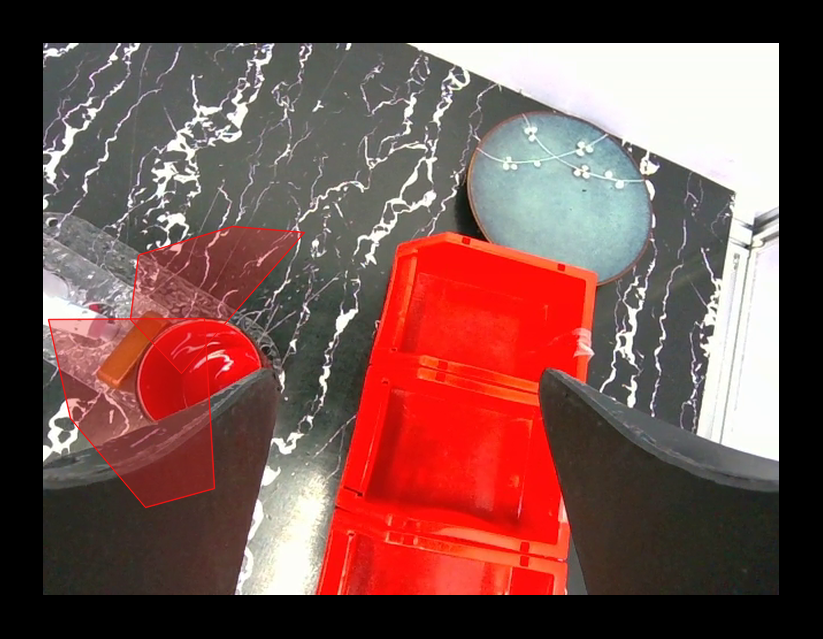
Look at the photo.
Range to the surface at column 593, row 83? about 50.0 centimetres
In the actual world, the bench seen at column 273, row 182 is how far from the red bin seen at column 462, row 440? about 32.1 centimetres
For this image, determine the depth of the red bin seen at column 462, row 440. about 42.6 centimetres
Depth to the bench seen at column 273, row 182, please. about 46.3 centimetres
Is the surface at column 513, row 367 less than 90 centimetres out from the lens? yep
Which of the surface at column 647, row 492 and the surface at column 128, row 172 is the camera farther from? the surface at column 128, row 172
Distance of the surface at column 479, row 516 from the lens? about 41.2 centimetres
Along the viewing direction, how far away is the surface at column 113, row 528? about 6.7 centimetres
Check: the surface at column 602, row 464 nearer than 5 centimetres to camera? nope
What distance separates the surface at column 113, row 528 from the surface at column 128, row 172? about 47.8 centimetres
